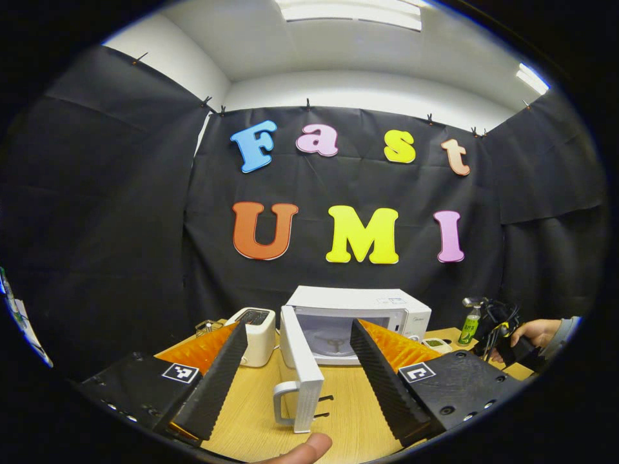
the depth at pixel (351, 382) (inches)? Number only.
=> 15.8
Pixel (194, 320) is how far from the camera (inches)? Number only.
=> 35.4
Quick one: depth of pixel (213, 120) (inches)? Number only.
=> 40.5
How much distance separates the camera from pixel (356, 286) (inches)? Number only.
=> 33.9
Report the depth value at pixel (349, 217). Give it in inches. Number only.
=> 36.3
